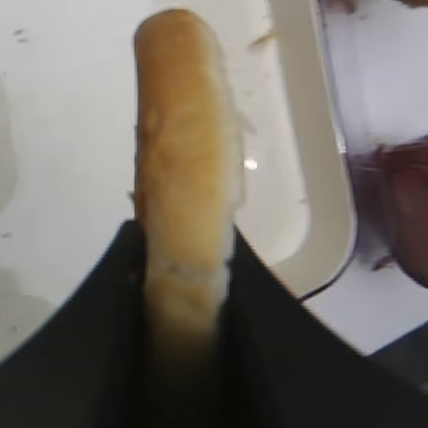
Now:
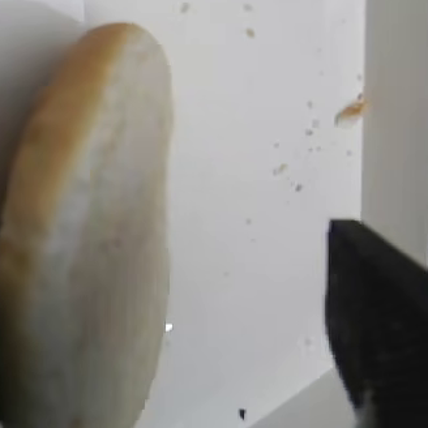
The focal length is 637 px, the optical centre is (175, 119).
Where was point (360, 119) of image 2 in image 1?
[271, 47]
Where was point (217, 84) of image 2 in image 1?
[142, 18]
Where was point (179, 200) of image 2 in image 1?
[125, 98]
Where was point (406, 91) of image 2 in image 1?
[299, 19]
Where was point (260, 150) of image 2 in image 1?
hidden
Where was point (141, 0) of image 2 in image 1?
out of view
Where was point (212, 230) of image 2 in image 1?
hidden
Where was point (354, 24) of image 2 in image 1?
out of view
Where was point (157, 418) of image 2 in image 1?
hidden
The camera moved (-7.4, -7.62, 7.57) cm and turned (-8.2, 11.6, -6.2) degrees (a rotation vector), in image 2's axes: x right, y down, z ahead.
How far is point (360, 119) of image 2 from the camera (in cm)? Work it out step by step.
Same point in image 1: (271, 47)
Lens distortion: small
Corrected for the turn = (271, 47) rotated by (8.2, -11.6, 6.2) degrees = (154, -42)
Disparity in x = 154 - 360 = -206 px
Pixels from centre = 154 - 175 = -21 px
Depth = (focal length * move right - pixels from centre * move ahead) / disparity = (637 * (-7.4) - (-21) * 7.57) / (-206) = (-4713.8 - (-158.97)) / (-206) = -4554.83 / (-206) = 22.1 cm
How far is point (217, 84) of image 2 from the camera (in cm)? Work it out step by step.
Same point in image 1: (142, 18)
Lens distortion: small
Corrected for the turn = (142, 18) rotated by (8.2, -11.6, 6.2) degrees = (23, -94)
Disparity in x = 23 - 217 = -194 px
Pixels from centre = 23 - 175 = -152 px
Depth = (focal length * move right - pixels from centre * move ahead) / disparity = (637 * (-7.4) - (-152) * 7.57) / (-194) = (-4713.8 - (-1150.64)) / (-194) = -3563.16 / (-194) = 18.4 cm
